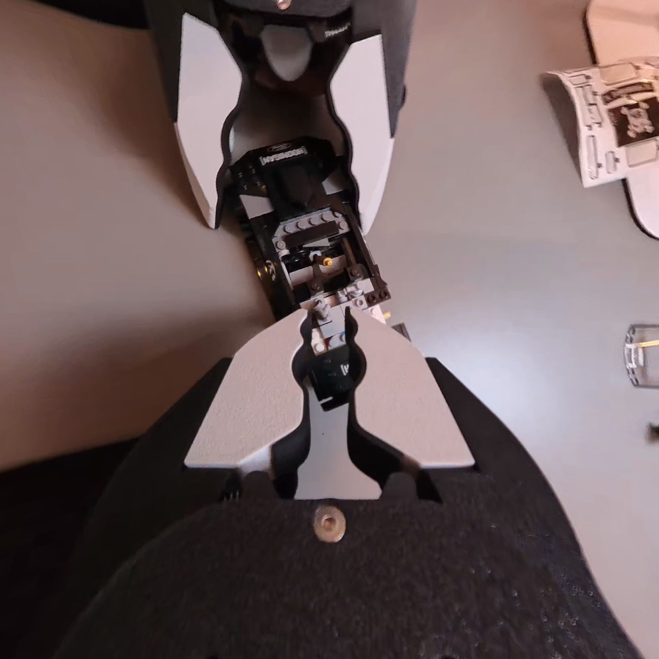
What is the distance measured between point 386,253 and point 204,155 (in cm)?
12.5

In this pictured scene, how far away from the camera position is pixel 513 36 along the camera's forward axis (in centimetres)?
23.2

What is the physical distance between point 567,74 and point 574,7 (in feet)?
0.289

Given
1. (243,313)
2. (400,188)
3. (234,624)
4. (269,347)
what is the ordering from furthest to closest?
(400,188) > (243,313) > (269,347) > (234,624)

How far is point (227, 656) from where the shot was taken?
0.036 m

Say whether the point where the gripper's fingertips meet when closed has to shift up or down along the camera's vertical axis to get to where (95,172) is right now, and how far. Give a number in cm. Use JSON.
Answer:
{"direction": "up", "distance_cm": 9.3}

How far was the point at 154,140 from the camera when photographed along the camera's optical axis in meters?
0.184

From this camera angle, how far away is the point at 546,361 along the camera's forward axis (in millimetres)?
208

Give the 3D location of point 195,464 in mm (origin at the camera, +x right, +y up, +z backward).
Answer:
(-31, -31, -63)

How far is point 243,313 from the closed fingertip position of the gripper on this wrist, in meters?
0.068

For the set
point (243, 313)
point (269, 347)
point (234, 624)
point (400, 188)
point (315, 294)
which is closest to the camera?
point (234, 624)

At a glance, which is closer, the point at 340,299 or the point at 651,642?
the point at 340,299

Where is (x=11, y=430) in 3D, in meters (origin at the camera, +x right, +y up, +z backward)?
(-0.181, -0.058, -0.158)

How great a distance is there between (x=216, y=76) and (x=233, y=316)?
121 millimetres

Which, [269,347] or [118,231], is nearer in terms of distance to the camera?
[269,347]

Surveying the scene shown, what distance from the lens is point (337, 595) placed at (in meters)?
0.041

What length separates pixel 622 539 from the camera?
0.666ft

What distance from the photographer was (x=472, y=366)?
0.656 feet

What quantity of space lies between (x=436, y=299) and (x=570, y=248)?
12.4cm

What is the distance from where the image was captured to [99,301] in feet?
0.559

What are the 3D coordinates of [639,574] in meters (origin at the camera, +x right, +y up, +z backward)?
(0.227, -0.179, -0.202)

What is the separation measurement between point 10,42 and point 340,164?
226mm

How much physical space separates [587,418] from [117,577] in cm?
28.3

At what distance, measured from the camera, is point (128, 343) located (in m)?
0.170

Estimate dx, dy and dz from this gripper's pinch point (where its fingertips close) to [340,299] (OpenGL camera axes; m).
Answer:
(0.007, 0.010, -0.019)

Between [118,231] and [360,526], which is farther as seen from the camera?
[118,231]

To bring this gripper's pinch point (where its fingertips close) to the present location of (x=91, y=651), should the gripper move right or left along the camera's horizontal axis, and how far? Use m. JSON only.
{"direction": "left", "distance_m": 0.032}
